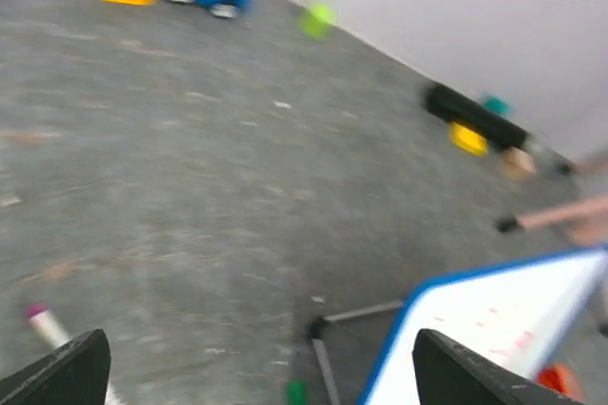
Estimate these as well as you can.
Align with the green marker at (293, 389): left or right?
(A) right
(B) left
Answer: A
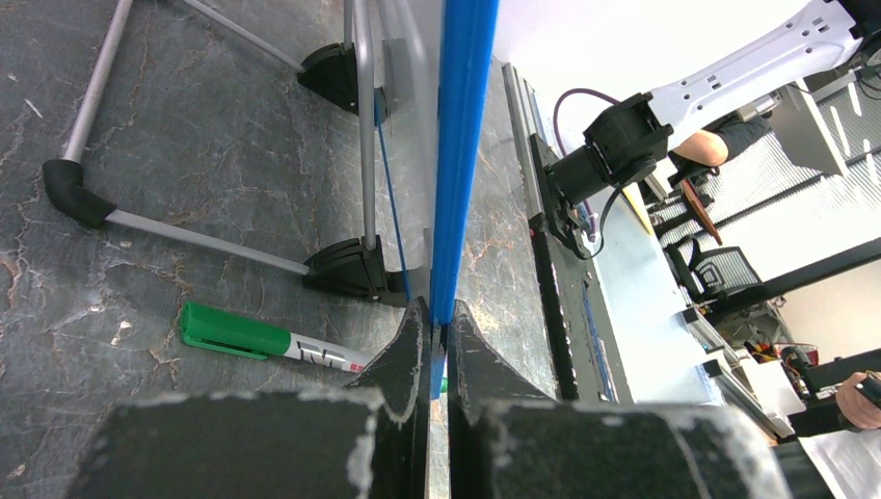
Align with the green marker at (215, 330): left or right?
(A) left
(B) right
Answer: A
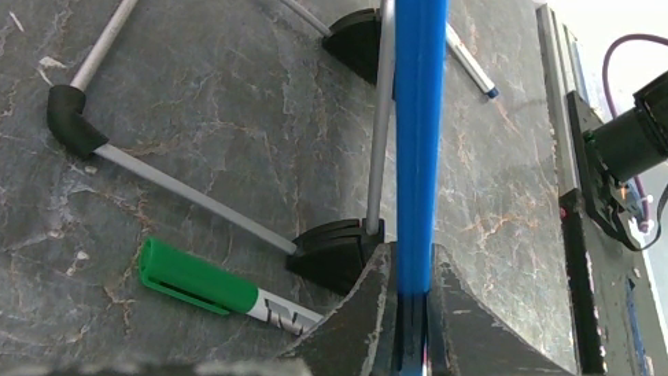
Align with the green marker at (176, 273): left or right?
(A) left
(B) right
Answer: A
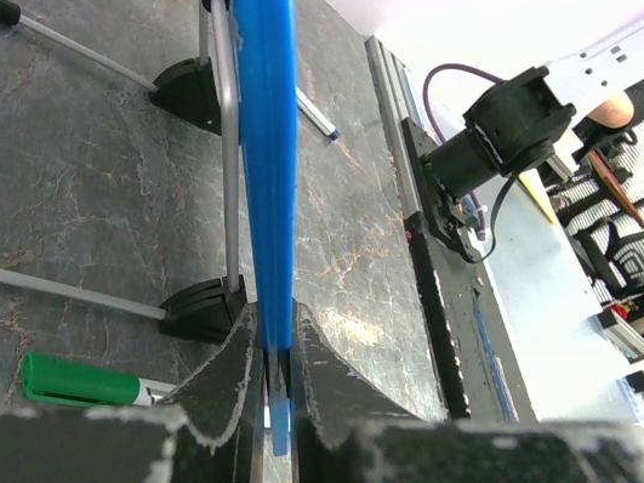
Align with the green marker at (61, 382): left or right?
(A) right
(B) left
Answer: B
